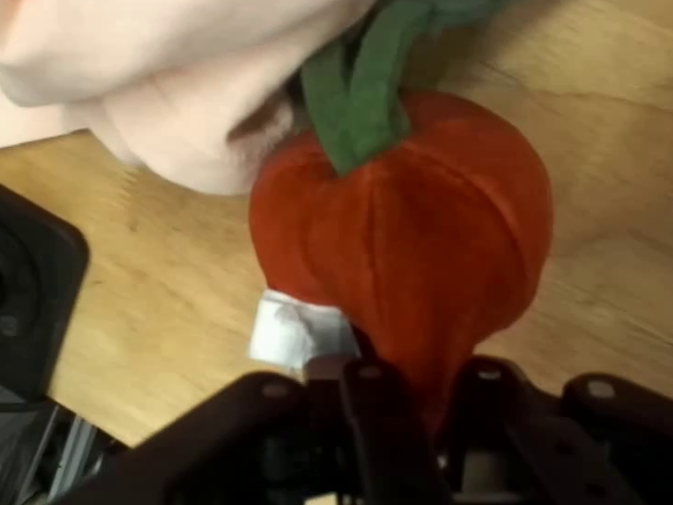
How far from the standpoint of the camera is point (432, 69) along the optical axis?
210 millimetres

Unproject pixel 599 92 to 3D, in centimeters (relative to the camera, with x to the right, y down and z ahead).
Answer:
(7.4, -4.5, 20.2)

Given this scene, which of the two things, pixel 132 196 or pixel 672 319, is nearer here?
pixel 672 319

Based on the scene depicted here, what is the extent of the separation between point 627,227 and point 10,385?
0.798 feet

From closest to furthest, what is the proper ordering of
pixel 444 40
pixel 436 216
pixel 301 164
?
1. pixel 436 216
2. pixel 301 164
3. pixel 444 40

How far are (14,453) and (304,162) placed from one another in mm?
1244

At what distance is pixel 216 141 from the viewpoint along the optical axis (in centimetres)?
17.9

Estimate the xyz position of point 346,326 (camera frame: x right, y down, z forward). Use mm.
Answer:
(2, 17, 155)

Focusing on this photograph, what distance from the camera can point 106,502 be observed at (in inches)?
3.49

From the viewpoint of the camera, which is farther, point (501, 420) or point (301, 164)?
point (301, 164)

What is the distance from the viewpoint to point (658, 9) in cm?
19.3

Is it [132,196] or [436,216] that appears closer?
[436,216]

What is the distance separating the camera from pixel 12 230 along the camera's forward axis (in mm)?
254

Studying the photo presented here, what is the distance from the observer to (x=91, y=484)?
0.092m

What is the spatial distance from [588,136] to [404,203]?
86mm

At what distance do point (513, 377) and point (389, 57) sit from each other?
3.06 inches

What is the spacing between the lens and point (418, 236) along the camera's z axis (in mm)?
145

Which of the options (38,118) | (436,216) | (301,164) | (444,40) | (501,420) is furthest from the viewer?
(38,118)

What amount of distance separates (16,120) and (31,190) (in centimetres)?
2.8

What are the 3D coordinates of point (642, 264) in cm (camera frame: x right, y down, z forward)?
(9.0, 0.4, 21.2)

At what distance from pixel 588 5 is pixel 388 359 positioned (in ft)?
0.407

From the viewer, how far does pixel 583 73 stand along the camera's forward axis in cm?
20.1

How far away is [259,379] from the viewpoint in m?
0.120
